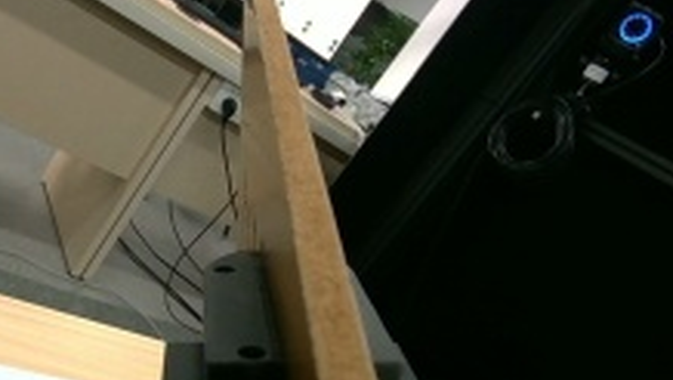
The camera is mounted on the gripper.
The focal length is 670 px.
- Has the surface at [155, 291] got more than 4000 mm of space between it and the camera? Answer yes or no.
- No
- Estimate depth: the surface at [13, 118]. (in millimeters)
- 1468 mm
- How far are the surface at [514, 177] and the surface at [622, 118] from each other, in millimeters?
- 227 mm
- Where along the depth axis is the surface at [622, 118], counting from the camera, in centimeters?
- 147.4 cm
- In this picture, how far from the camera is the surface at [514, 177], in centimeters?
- 153.5 cm
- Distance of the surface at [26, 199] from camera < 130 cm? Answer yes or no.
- No
